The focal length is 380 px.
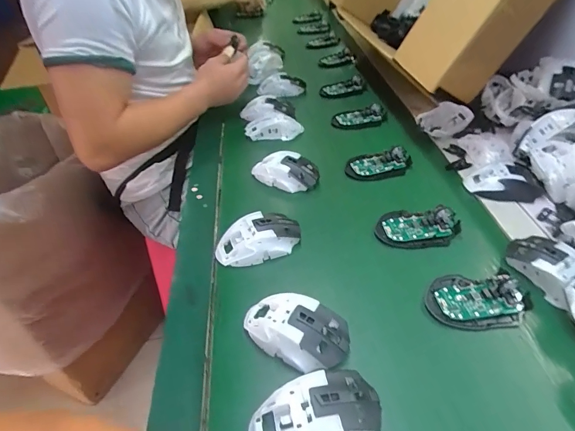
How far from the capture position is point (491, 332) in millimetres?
401

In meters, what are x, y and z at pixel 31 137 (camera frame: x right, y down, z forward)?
(-0.706, -0.214, 1.063)

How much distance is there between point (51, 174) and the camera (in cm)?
82.6

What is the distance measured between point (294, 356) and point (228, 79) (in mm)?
570

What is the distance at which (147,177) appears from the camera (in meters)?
0.800

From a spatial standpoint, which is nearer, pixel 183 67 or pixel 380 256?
pixel 380 256

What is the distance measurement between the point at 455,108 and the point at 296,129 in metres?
0.310

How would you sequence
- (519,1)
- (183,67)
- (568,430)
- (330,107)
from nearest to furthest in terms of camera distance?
1. (568,430)
2. (519,1)
3. (183,67)
4. (330,107)

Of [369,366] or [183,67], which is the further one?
[183,67]

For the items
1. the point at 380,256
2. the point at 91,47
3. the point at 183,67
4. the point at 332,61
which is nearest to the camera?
the point at 380,256

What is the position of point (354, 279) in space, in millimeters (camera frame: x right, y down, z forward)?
(86, 82, 482)

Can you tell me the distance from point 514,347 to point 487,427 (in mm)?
86

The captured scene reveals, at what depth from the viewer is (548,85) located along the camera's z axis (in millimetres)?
633

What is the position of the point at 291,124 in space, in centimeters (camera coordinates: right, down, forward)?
(0.8, -18.0, 74.7)

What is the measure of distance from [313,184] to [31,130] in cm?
88.6

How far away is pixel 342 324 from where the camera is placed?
1.304ft

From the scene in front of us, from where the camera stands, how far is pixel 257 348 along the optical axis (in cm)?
40.6

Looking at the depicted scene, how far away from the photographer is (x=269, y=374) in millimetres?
390

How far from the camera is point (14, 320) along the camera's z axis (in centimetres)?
84.2

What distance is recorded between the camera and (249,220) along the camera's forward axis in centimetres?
51.3

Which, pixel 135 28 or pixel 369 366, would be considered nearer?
pixel 369 366

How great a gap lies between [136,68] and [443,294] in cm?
60.4

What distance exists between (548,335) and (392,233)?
0.695ft
